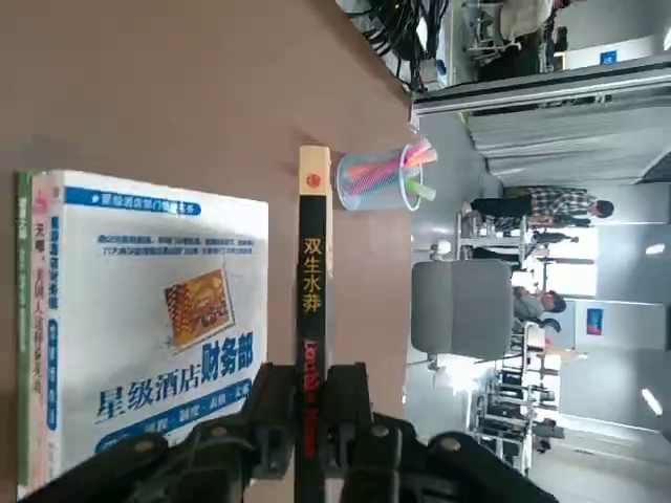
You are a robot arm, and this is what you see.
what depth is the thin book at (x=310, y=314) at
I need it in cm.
The camera is 13.2 centimetres from the thin book at (x=310, y=314).
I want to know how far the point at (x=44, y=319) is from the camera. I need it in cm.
Maybe 21.8 centimetres.
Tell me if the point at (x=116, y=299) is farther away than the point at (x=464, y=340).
No
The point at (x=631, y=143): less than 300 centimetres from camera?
No
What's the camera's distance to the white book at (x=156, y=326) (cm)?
The camera is 26.1 centimetres from the white book at (x=156, y=326).
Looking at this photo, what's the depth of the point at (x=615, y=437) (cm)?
It's roughly 567.6 centimetres from the lens.
